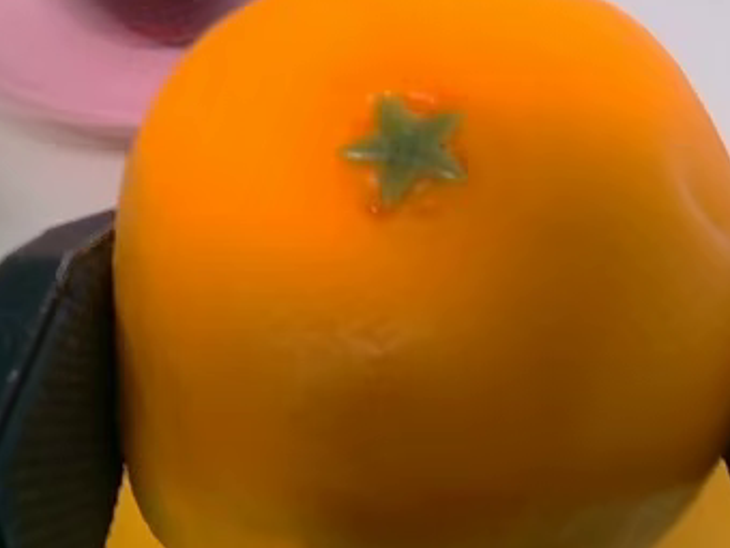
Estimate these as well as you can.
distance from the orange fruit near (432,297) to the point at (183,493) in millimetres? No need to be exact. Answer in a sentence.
I'd say 29 mm.
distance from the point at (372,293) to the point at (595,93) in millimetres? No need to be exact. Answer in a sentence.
I'd say 27 mm.
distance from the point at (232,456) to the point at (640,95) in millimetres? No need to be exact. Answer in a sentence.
I'd say 47 mm.
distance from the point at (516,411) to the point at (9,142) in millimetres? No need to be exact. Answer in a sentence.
I'd say 215 mm.
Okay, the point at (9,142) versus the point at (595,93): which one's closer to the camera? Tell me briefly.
Should be the point at (595,93).
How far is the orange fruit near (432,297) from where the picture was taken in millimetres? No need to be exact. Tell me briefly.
66 mm.
